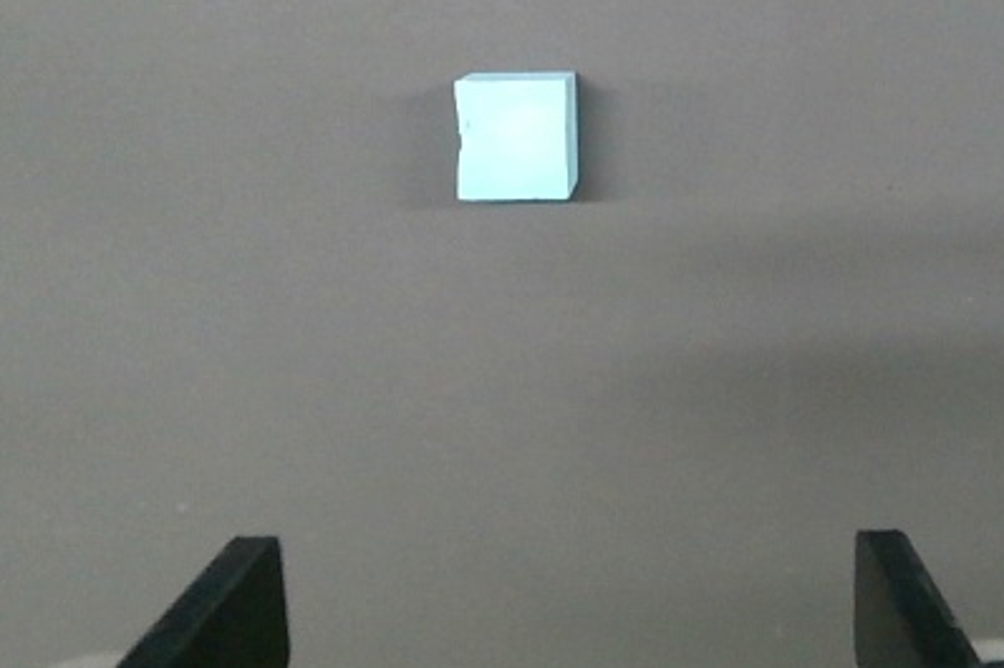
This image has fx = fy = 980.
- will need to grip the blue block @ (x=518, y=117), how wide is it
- 6.0 cm
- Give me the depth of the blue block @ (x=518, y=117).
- 49.8 cm
